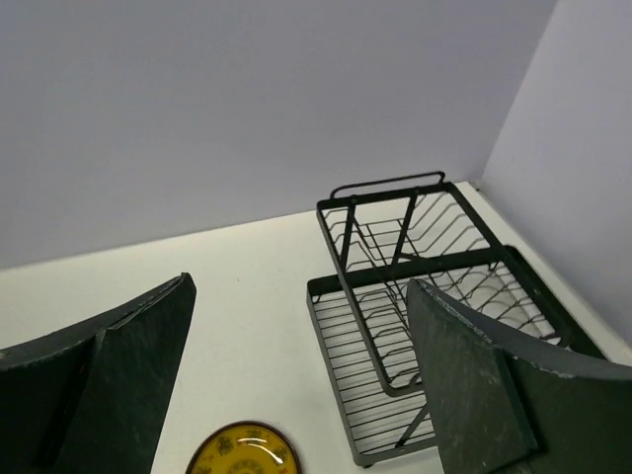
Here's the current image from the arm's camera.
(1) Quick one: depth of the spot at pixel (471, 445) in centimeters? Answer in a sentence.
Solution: The spot at pixel (471, 445) sits about 8.9 centimeters away.
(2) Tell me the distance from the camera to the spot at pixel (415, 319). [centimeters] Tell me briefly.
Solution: Maybe 14.0 centimeters.
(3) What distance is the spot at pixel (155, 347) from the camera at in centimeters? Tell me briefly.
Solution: 11.5 centimeters, roughly.
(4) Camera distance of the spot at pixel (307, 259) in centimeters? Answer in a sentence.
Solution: The spot at pixel (307, 259) sits about 77.5 centimeters away.
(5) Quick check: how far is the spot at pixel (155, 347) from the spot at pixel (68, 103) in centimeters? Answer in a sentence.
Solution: That's roughly 58.6 centimeters.
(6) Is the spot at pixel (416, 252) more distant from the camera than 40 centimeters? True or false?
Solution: True
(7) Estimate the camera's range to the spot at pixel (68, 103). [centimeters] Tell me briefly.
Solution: About 55.6 centimeters from the camera.
